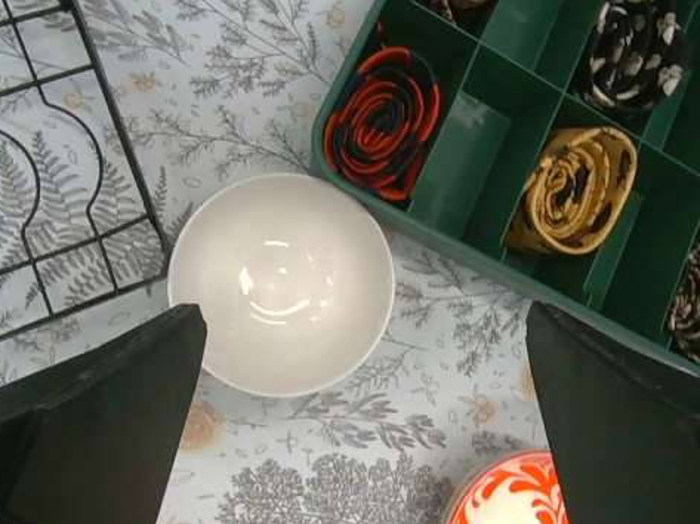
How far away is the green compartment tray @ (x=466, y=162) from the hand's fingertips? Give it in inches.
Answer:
10.5
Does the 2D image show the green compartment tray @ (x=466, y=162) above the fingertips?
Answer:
yes
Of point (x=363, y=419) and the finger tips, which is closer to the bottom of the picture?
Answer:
point (x=363, y=419)
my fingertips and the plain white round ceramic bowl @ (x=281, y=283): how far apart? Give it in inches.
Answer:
8.7
